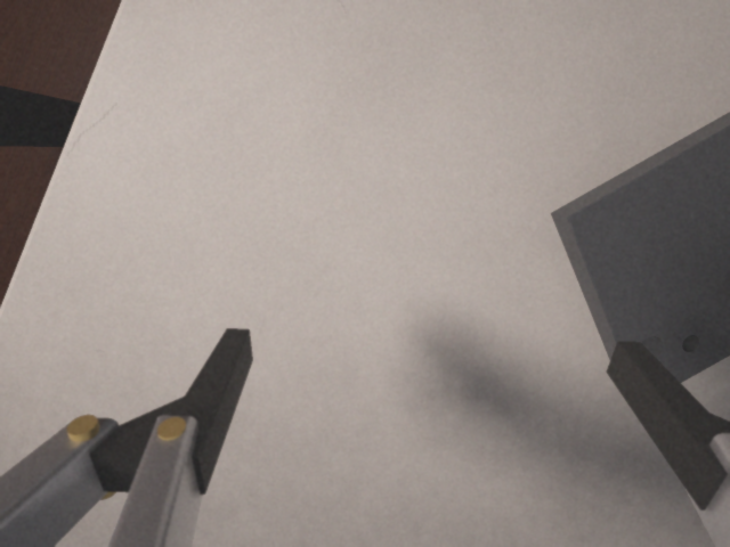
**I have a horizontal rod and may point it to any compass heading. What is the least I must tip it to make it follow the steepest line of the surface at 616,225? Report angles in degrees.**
~0°

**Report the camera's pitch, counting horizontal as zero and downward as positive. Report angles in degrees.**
~73°

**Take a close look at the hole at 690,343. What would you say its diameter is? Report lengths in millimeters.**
~8 mm

